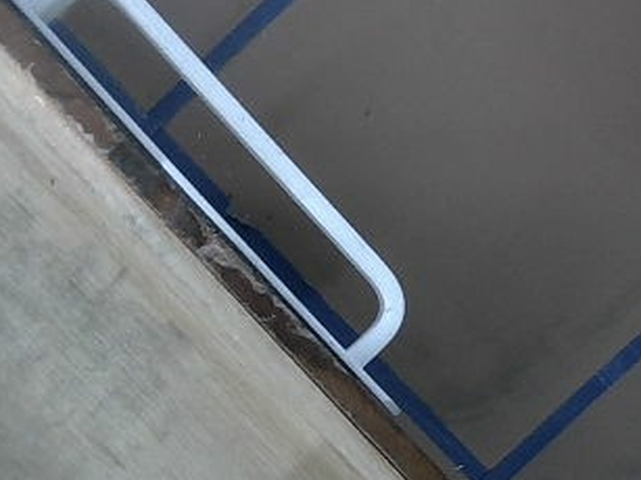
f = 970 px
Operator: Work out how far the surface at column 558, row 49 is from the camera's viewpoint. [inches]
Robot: around 18.5 inches
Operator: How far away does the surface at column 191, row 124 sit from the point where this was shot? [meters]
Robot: around 0.476 meters
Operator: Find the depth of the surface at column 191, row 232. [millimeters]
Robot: around 306 millimeters
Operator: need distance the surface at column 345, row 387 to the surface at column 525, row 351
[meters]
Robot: around 0.196 meters
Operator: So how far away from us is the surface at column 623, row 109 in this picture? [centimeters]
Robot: around 47.0 centimeters
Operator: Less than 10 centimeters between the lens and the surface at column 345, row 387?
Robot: nope
